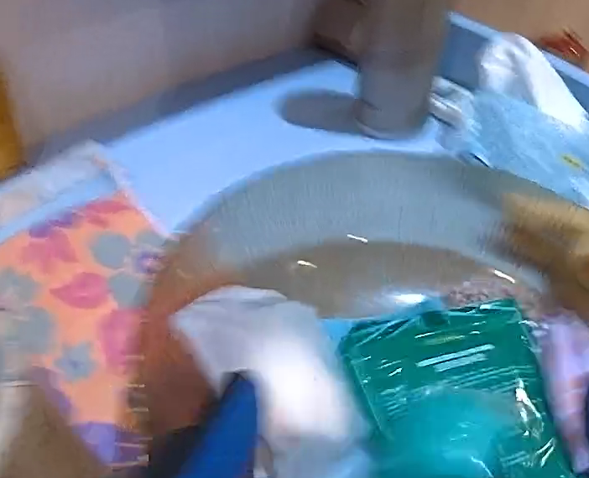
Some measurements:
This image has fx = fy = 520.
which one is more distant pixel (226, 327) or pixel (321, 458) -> Pixel (226, 327).
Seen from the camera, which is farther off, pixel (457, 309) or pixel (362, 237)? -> It would be pixel (362, 237).
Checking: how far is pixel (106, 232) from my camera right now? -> Maybe 33.5 centimeters.
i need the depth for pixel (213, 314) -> The depth is 20.7 centimeters.
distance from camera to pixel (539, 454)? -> Its depth is about 18.8 centimeters.
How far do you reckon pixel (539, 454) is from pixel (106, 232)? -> About 29.0 centimeters apart.
